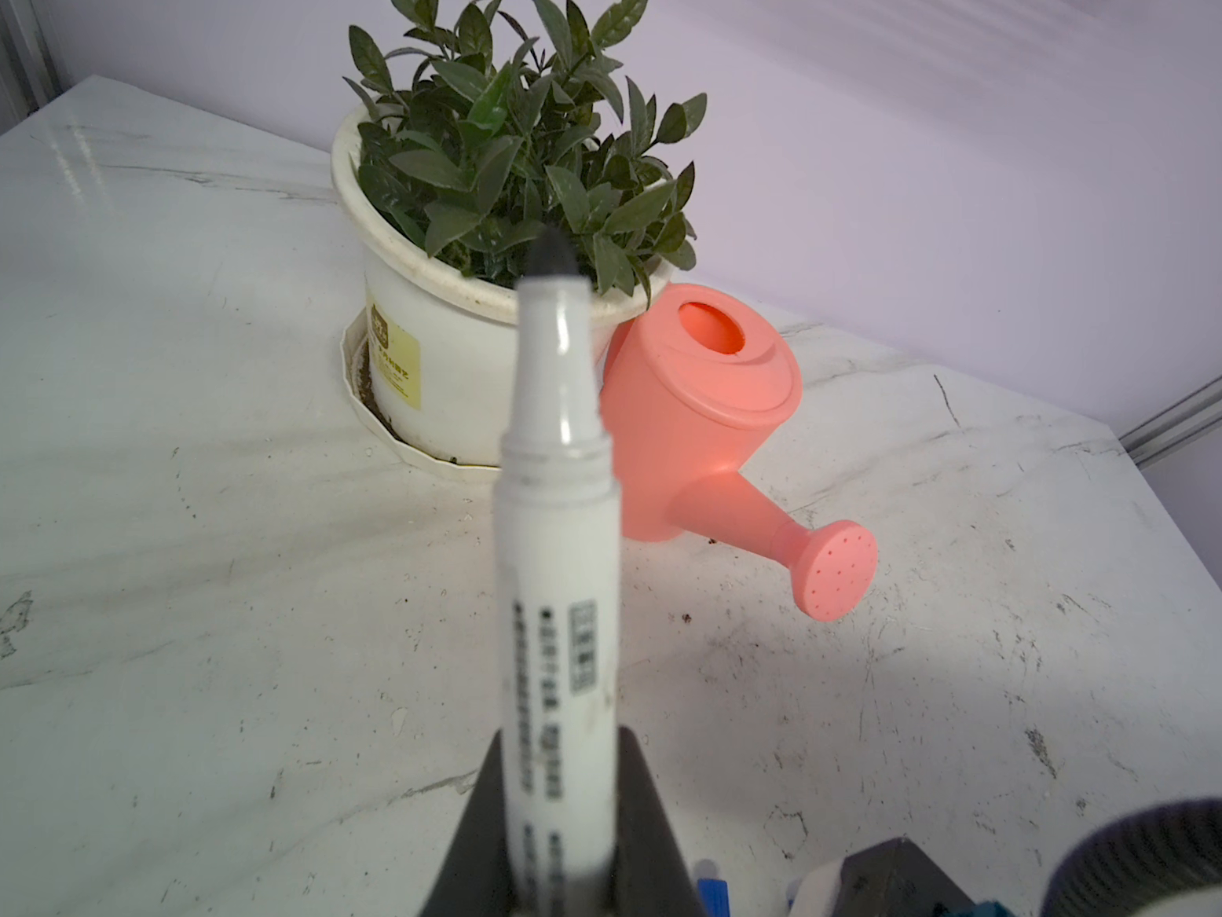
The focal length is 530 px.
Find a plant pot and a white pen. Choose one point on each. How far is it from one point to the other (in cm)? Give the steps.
Plant pot: at (442, 317), depth ≈ 22.8 cm
White pen: at (557, 488), depth ≈ 5.0 cm
Offset across the image ≈ 7.9 cm
Depth offset = 22.8 − 5.0 = 17.8 cm
Total distance = √(offset across the image² + depth offset²) = √(7.9² + 17.8²) = 19.5 cm
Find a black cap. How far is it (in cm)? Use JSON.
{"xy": [546, 255], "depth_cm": 5.1}
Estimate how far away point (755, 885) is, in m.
0.25
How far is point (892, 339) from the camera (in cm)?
58.1
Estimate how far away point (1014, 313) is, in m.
0.55
